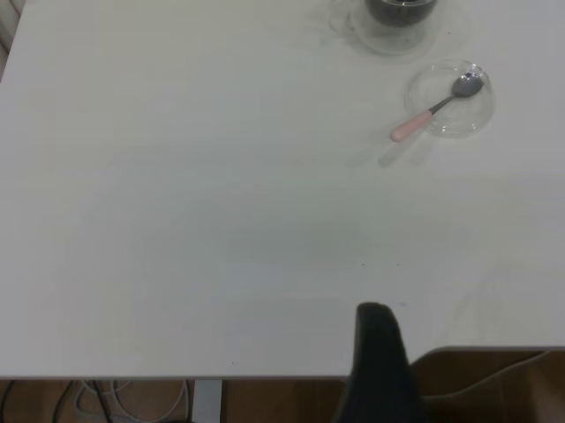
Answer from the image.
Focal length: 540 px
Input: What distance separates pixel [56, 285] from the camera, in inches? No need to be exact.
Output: 19
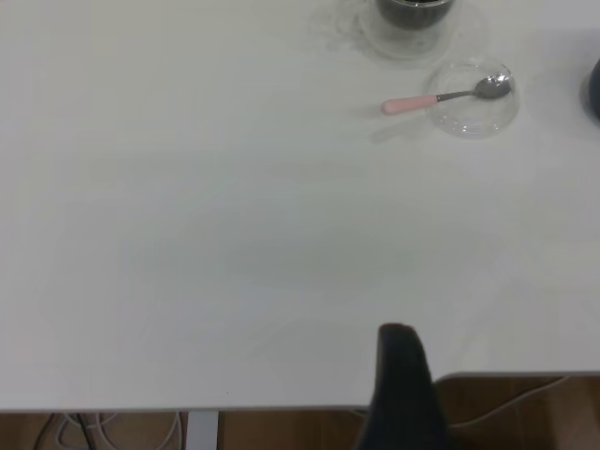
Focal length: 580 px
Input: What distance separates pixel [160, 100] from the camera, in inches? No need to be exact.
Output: 23
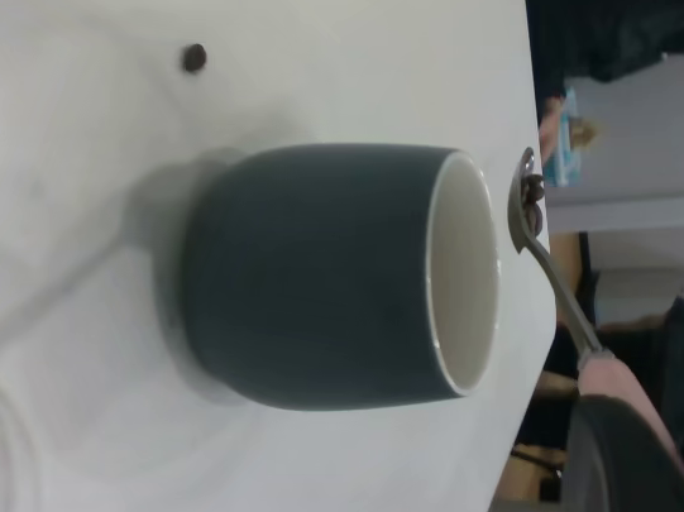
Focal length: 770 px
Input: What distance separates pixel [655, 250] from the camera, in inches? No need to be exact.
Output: 79
